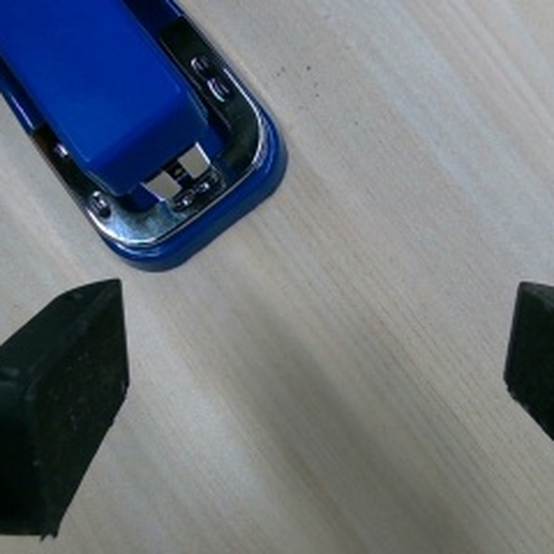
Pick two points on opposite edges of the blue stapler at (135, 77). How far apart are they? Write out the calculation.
Physical size ≈ 5.3 cm
Endpoints: (39, 149), (196, 32)
Size in pixels = √((196 - 39)² + (149 - 32)²) = 196 px
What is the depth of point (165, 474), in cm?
14.2
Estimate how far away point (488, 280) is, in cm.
14.0
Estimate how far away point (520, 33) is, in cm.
14.5
